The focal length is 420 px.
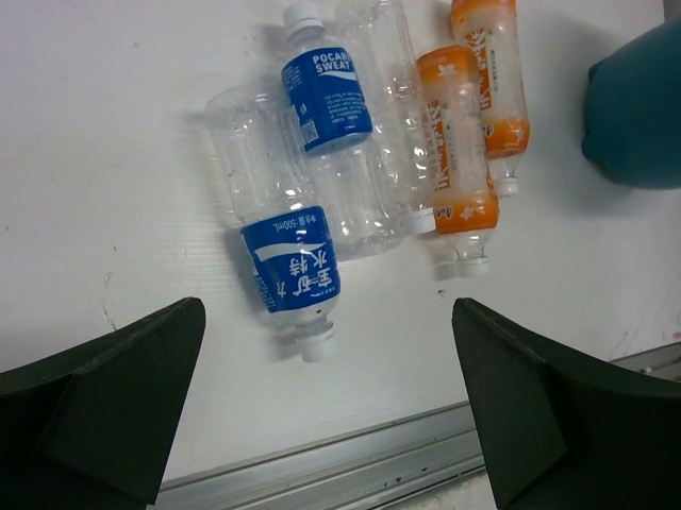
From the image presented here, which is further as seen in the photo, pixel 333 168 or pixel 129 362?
pixel 333 168

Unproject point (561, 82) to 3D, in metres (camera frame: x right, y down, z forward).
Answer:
(0.286, -0.235, 0.540)

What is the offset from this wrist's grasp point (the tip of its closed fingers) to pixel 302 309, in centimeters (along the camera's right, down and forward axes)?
(-2.3, 1.8, 14.5)

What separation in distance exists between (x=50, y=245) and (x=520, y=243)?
0.45 m

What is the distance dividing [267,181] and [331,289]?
11.1 centimetres

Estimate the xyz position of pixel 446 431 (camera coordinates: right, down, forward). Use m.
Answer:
(0.104, 0.174, 0.419)

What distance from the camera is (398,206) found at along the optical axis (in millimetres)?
378

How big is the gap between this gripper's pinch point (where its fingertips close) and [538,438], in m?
0.08

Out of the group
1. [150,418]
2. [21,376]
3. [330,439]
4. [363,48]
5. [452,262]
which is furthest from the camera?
[452,262]

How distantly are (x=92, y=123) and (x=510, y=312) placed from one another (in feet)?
1.43

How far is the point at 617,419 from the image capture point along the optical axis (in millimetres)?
61

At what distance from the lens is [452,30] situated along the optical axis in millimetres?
438

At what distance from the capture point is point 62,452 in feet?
0.25

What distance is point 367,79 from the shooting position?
387 mm

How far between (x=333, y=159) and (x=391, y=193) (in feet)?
0.20

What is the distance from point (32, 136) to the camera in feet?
0.89

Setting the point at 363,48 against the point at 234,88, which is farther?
the point at 363,48

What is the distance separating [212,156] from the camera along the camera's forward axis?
0.33 metres

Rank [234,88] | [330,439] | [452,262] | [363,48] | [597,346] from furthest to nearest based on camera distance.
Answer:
[597,346], [452,262], [363,48], [330,439], [234,88]

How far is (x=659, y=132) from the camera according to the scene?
18.59 inches

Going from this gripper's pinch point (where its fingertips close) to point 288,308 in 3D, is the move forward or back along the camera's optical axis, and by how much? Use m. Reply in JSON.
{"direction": "forward", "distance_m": 0.146}

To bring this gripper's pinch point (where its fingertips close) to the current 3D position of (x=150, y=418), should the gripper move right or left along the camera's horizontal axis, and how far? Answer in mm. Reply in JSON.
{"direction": "left", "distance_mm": 45}

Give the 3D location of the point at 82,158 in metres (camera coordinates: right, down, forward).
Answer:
(-0.180, -0.070, 0.284)

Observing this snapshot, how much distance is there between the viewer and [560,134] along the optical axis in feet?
1.75

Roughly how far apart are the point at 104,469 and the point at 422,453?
1.215 ft

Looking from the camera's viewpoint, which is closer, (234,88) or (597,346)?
(234,88)

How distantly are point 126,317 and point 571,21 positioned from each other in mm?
650
